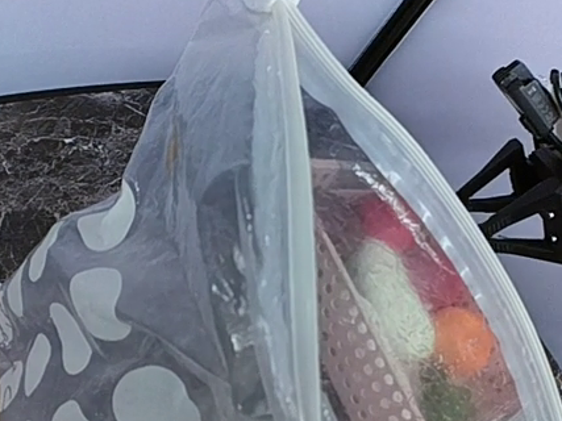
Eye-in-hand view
Operator: distance from camera to point 127,150, in millimetres?
Robot: 430 millimetres
Operator: Is point 175,23 nearer to the camera than point 415,121, or the other way round?
Robot: point 175,23
Operator: i need the depth for point 550,109
Give it in millimetres.
Robot: 270 millimetres
Operator: what is distance of point 540,37 to the camera
Give it in millimetres.
Robot: 576 millimetres
